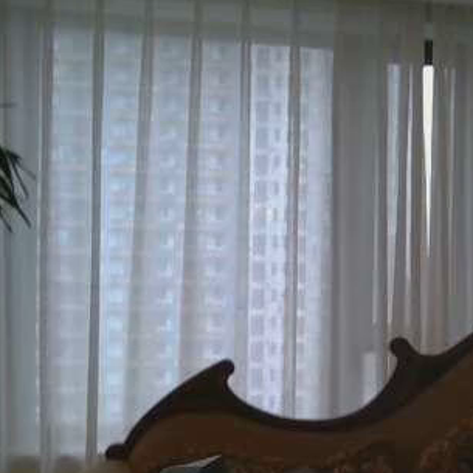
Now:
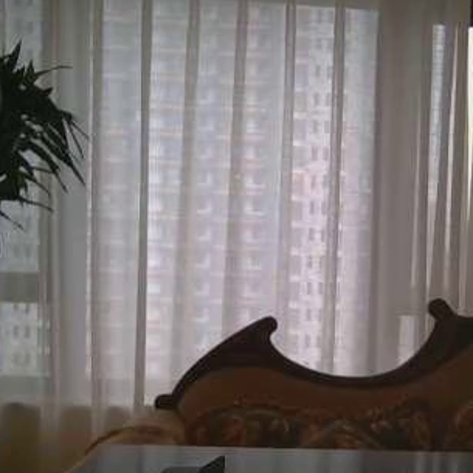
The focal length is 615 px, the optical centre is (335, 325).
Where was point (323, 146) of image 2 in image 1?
[283, 181]
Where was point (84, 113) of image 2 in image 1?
[32, 152]
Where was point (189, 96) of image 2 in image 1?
[147, 132]
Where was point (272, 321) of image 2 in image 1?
[229, 365]
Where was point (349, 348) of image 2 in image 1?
[311, 387]
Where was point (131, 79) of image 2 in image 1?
[81, 117]
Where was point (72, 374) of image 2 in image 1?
[19, 422]
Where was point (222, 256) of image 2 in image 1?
[181, 291]
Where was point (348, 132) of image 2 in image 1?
[305, 169]
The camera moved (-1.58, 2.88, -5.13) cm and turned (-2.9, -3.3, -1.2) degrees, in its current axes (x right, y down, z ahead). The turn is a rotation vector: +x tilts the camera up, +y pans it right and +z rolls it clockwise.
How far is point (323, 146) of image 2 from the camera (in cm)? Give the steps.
In image 1: (283, 181)
Lens distortion: small
Without the rotation = (283, 181) rotated by (2.9, 3.3, 1.2) degrees = (321, 148)
Parallax in x = 321 − 323 = -2 px, too small to triangulate
Depth by eye ≈ 249.1 cm
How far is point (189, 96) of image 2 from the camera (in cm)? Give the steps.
In image 1: (147, 132)
Lens distortion: small
Without the rotation = (147, 132) rotated by (2.9, 3.3, 1.2) degrees = (187, 97)
Parallax in x = 187 − 189 = -2 px, too small to triangulate
Depth by eye ≈ 242.7 cm
